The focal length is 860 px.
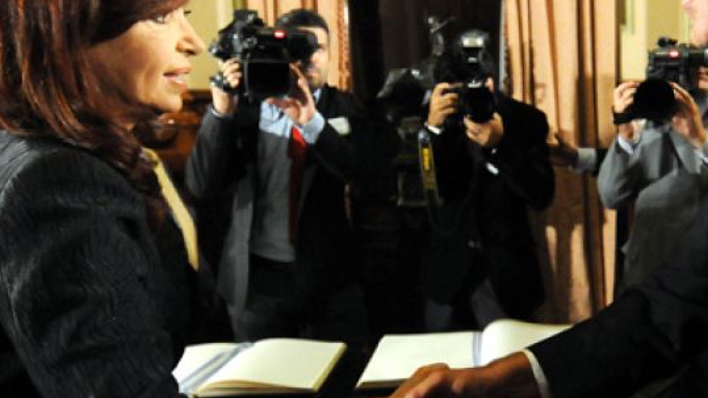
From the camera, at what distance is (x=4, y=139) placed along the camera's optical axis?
1.05m

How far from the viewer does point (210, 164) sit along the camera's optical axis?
2.88 m

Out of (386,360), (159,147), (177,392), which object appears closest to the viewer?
(177,392)

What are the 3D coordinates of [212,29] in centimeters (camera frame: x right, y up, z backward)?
(-71, 86, -437)

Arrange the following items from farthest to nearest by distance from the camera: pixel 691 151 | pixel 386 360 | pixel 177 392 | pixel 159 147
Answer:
1. pixel 159 147
2. pixel 691 151
3. pixel 386 360
4. pixel 177 392

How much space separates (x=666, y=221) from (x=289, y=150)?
4.10 ft

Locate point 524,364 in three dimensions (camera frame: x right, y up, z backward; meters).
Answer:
(0.30, -0.29, -1.49)

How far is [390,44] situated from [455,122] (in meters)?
1.61

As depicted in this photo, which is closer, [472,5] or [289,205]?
[289,205]

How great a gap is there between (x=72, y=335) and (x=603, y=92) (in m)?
3.67

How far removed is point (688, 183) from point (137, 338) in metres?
2.10

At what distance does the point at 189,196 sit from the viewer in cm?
312

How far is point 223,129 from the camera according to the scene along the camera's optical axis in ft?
9.38

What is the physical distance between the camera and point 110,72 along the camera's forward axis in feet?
3.72

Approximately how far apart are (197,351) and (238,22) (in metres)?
1.53

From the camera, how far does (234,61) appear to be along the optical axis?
2825mm

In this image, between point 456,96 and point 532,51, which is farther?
point 532,51

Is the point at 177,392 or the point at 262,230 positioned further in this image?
the point at 262,230

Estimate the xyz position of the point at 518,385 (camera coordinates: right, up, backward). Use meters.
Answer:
(0.28, -0.32, -1.47)

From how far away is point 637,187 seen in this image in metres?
2.86

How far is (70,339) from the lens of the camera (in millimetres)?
963

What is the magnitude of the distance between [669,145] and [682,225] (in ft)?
1.02

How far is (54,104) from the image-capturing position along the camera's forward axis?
3.44 feet
